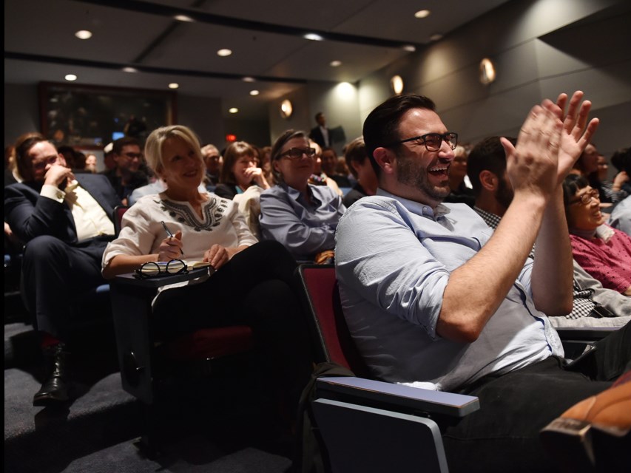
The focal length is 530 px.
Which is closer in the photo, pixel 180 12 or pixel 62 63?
pixel 180 12

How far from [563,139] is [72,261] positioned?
208 cm

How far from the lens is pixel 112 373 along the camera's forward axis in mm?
2517

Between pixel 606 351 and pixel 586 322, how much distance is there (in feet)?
2.01

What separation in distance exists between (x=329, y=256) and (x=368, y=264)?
1267 millimetres

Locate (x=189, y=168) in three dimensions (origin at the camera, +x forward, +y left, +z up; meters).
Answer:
(2.38, 0.56, 0.30)

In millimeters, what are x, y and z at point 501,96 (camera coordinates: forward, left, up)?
(7297, -2542, 1919)

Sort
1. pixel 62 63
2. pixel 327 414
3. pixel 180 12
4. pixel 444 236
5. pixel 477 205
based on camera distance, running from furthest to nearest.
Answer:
pixel 62 63, pixel 180 12, pixel 477 205, pixel 444 236, pixel 327 414

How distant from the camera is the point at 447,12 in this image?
7.05 metres

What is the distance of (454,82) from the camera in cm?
795

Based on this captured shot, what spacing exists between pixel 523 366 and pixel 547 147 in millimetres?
474

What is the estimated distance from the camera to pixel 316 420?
1.09 m

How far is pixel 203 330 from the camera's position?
1.88 metres

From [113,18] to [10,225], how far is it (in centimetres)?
458

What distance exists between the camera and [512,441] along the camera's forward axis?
2.92 feet

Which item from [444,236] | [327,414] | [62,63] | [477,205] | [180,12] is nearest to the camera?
[327,414]

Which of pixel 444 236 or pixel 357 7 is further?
pixel 357 7

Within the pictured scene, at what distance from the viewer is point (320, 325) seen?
1.21m

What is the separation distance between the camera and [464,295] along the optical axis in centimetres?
101

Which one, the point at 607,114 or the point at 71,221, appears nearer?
the point at 71,221

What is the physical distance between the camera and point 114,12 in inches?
244

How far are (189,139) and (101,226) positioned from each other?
0.77 meters

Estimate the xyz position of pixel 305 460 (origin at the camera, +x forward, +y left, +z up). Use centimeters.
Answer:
(108, 2, -46)
